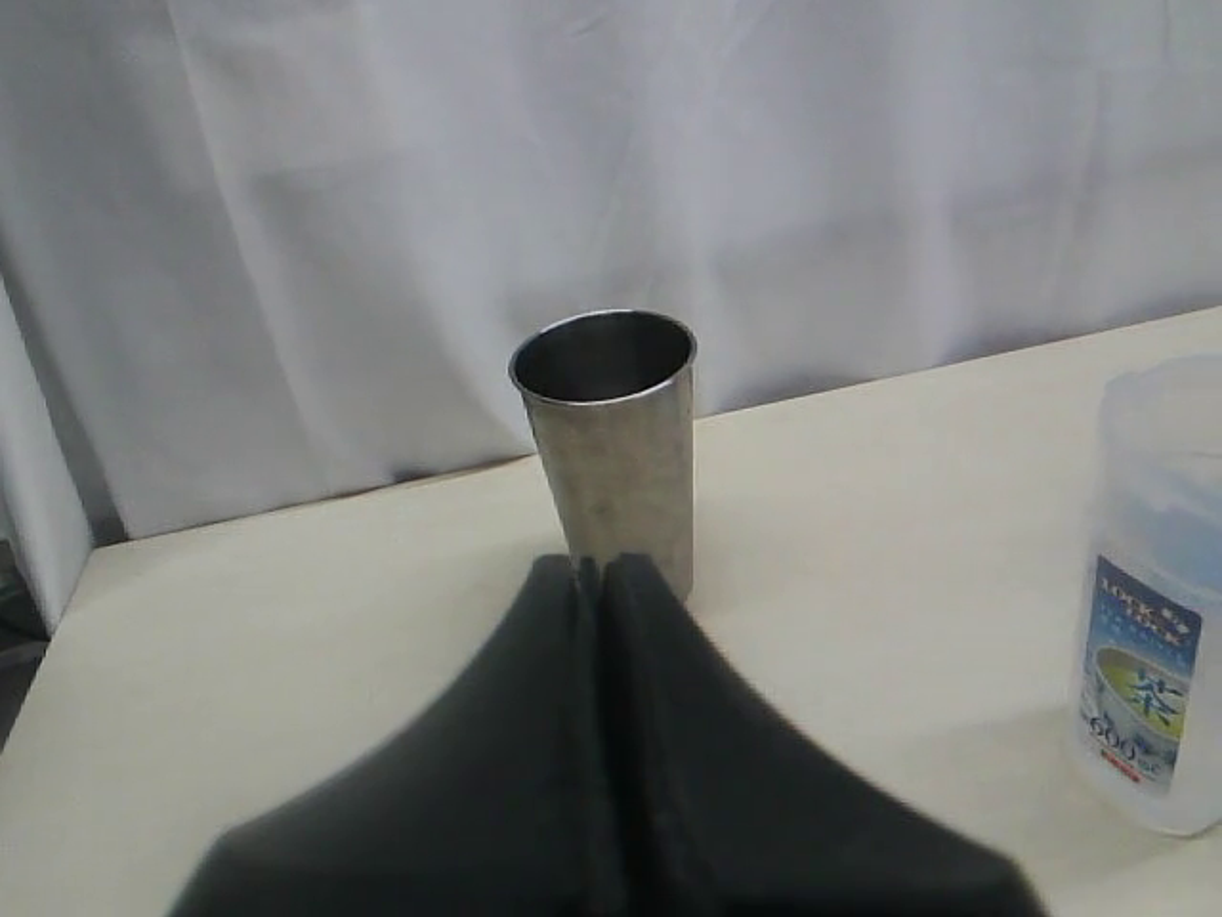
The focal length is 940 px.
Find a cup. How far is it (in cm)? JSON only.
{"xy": [611, 449], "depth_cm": 43.4}
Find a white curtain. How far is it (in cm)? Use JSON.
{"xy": [575, 172], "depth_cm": 55.6}
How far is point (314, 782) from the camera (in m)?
0.451
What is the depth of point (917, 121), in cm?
57.7
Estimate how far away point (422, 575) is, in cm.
56.6
